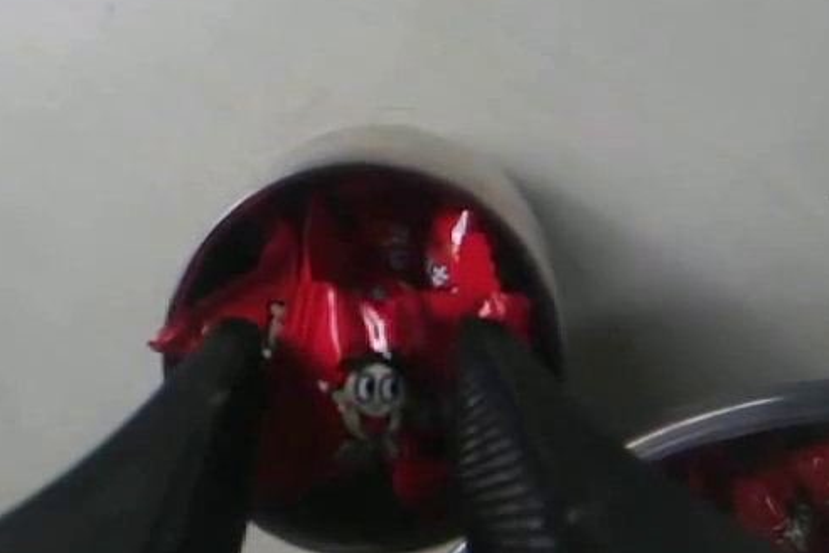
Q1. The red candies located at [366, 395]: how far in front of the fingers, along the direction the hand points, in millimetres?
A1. 5 mm

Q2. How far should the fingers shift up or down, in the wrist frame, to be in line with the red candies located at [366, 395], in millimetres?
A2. 7 mm down

